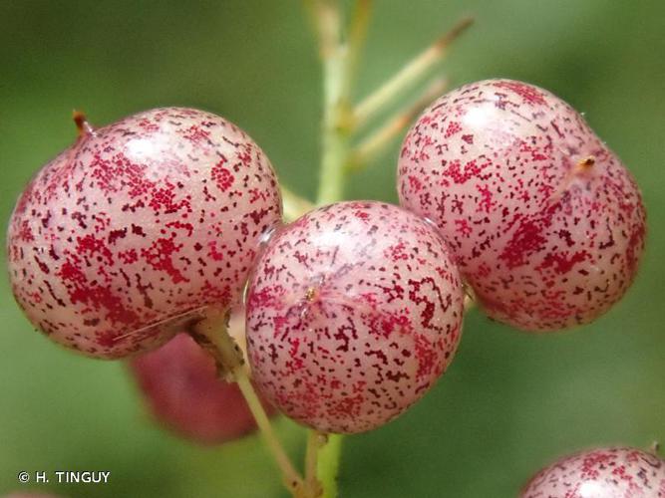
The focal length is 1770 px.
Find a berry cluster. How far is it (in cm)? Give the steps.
Location: (327, 264)
Edge pixels: (13, 284), (641, 224)
Size in the image = √((641 - 13)² + (284 - 224)²) = 631 px
Actual size ≈ 1.2 cm
Distance = focal length × actual size / size in the image = 1770 × 1.2 / 631 = 3.4 cm
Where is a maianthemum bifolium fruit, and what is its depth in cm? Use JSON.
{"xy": [141, 229], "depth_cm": 3.4}
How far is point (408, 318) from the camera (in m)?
0.033
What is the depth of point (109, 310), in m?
0.035
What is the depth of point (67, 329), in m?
0.035
